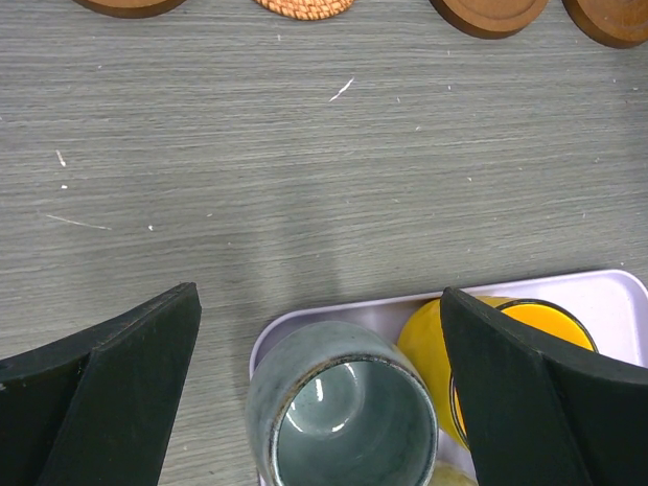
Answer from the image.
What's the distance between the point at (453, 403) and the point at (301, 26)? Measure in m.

0.258

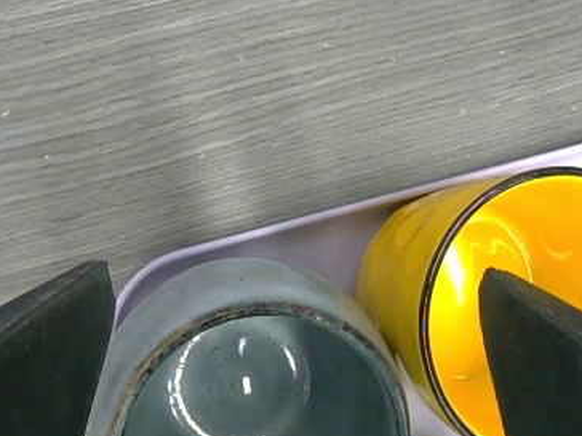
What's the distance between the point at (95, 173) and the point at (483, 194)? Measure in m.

0.146

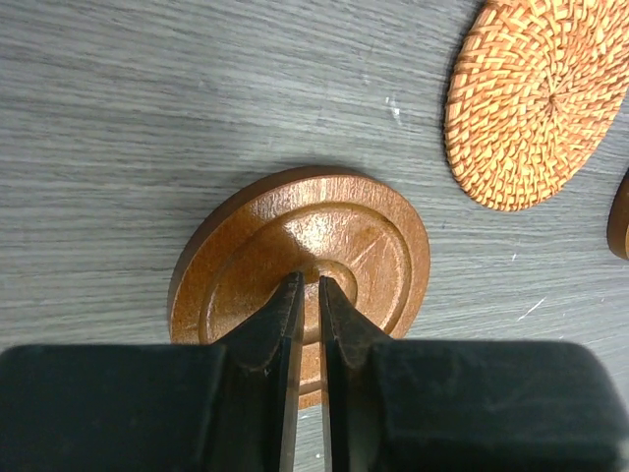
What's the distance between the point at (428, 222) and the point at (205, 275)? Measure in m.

0.100

